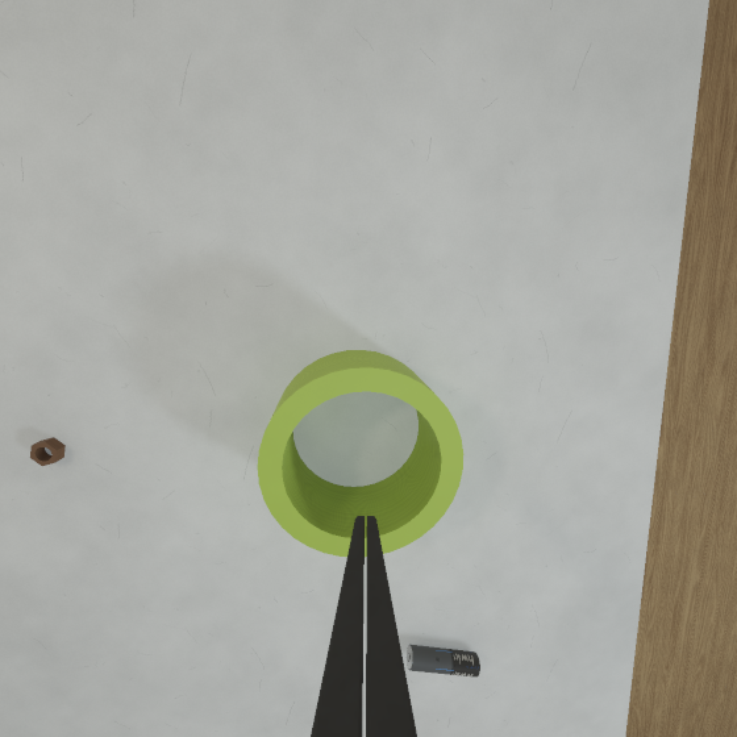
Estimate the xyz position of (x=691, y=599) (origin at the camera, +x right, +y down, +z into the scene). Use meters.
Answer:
(1.129, 0.807, 1.260)

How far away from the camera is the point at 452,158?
0.190m

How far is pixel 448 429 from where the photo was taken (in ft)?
0.561

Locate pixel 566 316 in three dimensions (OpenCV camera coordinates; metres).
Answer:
(0.118, -0.031, 0.215)

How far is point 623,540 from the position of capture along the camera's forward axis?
0.838 ft

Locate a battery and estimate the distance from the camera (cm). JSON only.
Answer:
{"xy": [442, 661], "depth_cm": 24.8}

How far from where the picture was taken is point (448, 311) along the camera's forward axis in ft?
0.681

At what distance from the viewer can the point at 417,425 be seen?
22.1 cm

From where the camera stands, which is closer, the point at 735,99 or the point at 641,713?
the point at 735,99

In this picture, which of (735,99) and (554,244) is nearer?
(554,244)

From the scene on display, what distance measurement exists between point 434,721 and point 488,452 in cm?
22.3

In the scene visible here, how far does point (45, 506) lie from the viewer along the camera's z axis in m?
0.209

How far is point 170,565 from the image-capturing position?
225 millimetres

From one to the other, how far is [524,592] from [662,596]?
147.8cm

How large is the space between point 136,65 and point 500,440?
0.275 meters

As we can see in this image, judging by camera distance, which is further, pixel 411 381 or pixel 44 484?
pixel 44 484

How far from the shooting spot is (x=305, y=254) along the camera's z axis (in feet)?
0.634

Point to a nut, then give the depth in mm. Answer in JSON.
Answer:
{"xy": [41, 453], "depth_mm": 200}

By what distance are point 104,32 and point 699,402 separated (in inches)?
58.06
